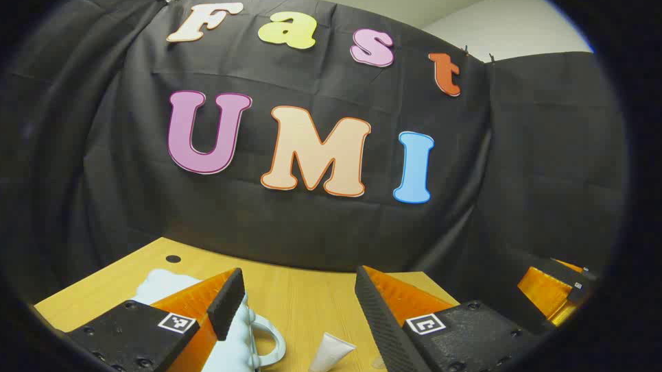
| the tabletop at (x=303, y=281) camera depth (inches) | 29 |
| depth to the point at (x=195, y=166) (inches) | 26 |
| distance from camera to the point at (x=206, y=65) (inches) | 24 |
